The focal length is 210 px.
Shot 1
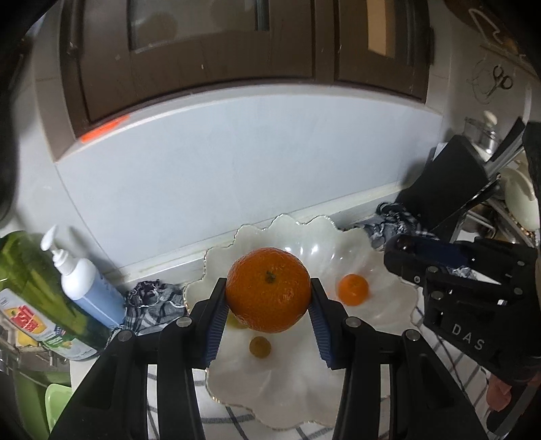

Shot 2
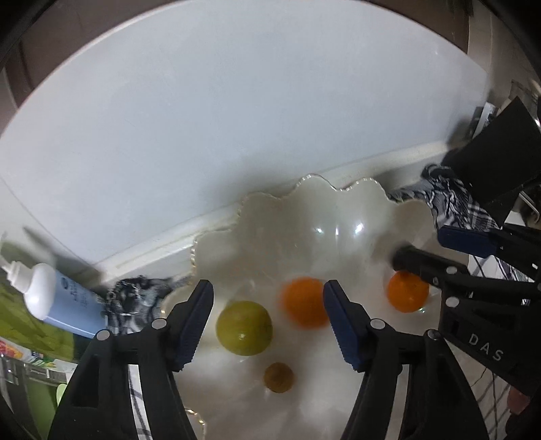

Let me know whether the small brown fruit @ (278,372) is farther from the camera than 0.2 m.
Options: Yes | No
No
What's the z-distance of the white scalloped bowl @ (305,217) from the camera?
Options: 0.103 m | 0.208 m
0.208 m
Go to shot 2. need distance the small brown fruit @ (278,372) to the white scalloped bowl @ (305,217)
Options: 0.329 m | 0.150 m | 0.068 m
0.150 m
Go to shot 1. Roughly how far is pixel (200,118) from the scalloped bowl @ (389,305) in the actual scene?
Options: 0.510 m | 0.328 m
0.328 m
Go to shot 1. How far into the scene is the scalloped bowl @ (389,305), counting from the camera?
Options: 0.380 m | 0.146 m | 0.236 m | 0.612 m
0.236 m
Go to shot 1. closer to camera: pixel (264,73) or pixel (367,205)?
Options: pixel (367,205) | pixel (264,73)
pixel (264,73)
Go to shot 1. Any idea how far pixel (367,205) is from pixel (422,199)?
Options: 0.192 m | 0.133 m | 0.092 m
0.133 m
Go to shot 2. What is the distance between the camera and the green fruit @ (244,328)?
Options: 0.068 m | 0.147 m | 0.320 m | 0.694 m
0.147 m
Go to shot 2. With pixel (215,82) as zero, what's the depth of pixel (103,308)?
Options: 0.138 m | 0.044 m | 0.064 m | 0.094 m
0.064 m
